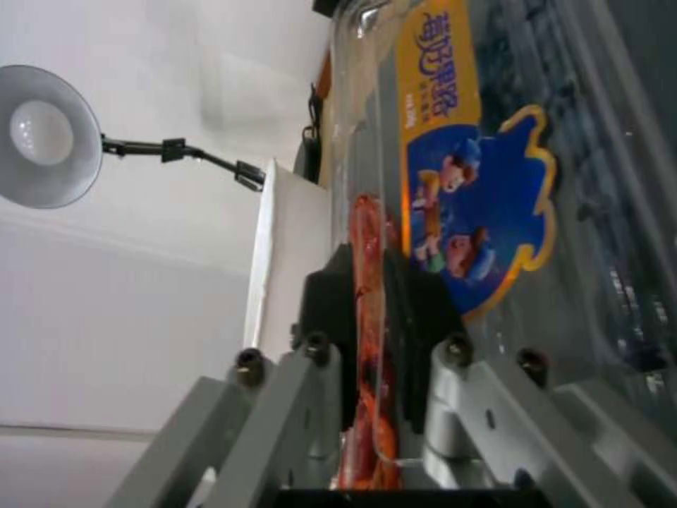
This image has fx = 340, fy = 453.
Input: i need the depth for pixel x=171, y=384
Use a full sentence.
Output: Measured from the camera, pixel x=171, y=384 is 1089 mm away.
Input: I need to know which of pixel x=90, y=144 and pixel x=147, y=298 is farther from the camera. Use a full sentence.
Output: Of pixel x=90, y=144 and pixel x=147, y=298, the more distant from the viewpoint is pixel x=147, y=298.
Input: Estimate the distance between the camera and pixel x=83, y=29. Use a full sentence.
Output: Measured from the camera, pixel x=83, y=29 is 592 mm away.
Input: Quick one: depth of pixel x=267, y=111? Use a full sentence.
Output: Along the camera's viewing axis, pixel x=267, y=111 is 728 mm out.
Input: Kindly provide the distance between pixel x=83, y=29 and pixel x=147, y=298. Use a full sentence.
Output: From pixel x=83, y=29 to pixel x=147, y=298 it is 664 mm.
Input: Depth of pixel x=25, y=390 from the viewer? Use a full sentence.
Output: Measured from the camera, pixel x=25, y=390 is 948 mm away.
Input: Guess how far pixel x=322, y=27 is from the lens. Use a full sentence.
Output: The camera sees pixel x=322, y=27 at a depth of 568 mm.
Input: How far is pixel x=267, y=111 from pixel x=25, y=390? Use a full sentence.
Output: From pixel x=267, y=111 to pixel x=25, y=390 it is 910 mm.
